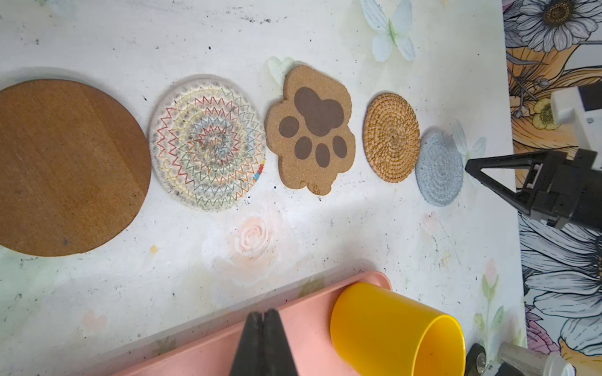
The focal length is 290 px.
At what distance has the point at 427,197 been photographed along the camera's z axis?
0.437 metres

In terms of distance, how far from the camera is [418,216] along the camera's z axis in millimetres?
425

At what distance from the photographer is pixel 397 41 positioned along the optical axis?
39.1 cm

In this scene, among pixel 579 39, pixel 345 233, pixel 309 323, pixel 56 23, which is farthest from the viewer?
pixel 579 39

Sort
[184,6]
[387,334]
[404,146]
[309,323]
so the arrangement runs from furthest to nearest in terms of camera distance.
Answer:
[404,146] > [309,323] > [387,334] > [184,6]

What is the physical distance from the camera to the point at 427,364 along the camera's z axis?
1.001 feet

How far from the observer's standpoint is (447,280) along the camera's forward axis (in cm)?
47.3

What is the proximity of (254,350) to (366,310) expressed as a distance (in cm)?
24.0

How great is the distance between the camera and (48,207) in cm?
16.8

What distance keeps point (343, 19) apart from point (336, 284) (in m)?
0.279

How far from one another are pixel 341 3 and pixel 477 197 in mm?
375

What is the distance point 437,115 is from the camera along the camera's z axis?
1.477 ft

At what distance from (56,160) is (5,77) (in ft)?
0.194

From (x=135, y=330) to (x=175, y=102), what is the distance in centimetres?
16.8

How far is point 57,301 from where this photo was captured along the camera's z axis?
0.599 feet

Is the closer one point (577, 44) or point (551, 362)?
point (551, 362)

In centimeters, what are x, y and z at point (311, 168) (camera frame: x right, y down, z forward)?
(0.8, -2.0, 30.2)

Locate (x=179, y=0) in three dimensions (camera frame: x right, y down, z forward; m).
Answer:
(-0.103, -0.148, 0.221)

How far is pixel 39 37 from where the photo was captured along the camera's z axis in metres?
0.167

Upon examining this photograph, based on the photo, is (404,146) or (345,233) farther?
(404,146)

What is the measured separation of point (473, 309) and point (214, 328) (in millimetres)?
445

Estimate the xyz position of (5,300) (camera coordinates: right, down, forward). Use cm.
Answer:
(-18.9, 6.8, 16.6)

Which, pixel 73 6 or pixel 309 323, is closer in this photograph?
pixel 73 6
